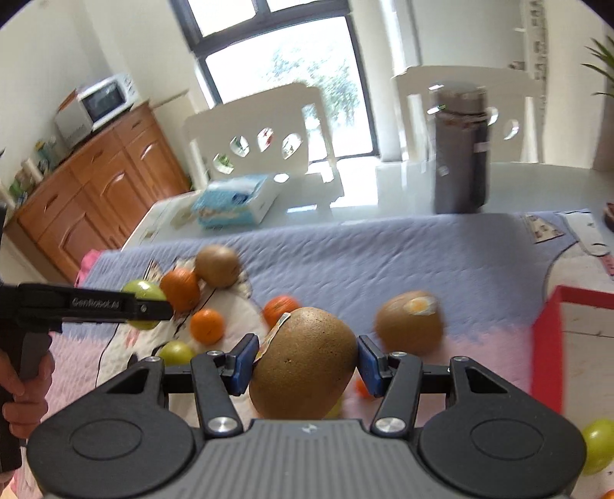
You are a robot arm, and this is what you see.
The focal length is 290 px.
What is the depth value of the brown kiwi seen at (303, 369) in inches? Answer: about 4.3in
How far from the camera would you say the red-rimmed box seen at (549, 346) is in inches? Answer: about 6.6in
Can you tell how far point (277, 187) is from the camera in inches? Answer: about 20.7in
From the red-rimmed box seen at (549, 346), how far is the brown kiwi seen at (303, 369) in inches? Answer: about 8.3in
What distance is point (297, 51) from the camera at in inches? Answer: about 53.0in
